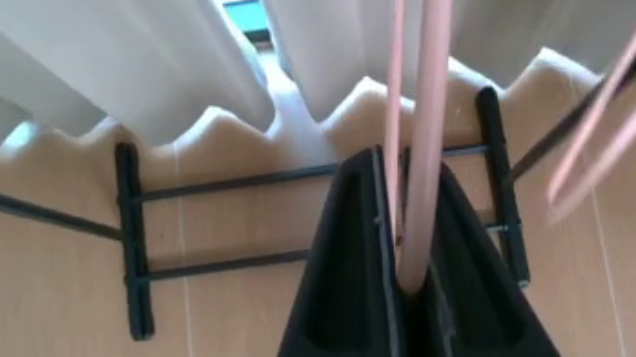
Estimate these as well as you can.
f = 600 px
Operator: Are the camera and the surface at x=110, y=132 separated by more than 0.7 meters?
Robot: yep
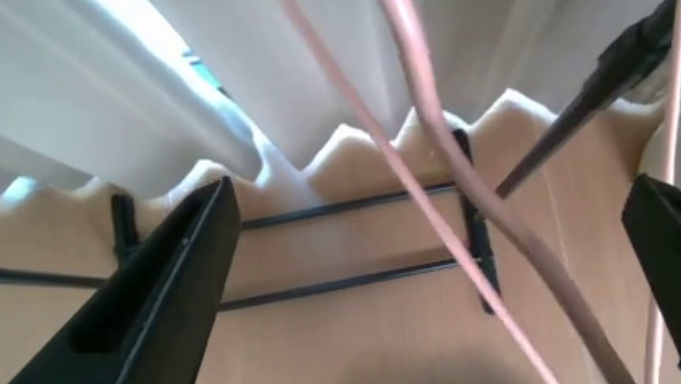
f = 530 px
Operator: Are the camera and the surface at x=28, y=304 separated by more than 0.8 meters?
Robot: yep
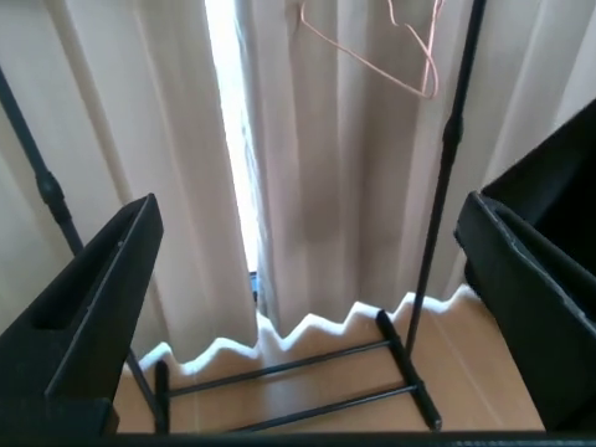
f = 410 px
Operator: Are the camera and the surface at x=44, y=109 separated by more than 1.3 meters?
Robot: nope
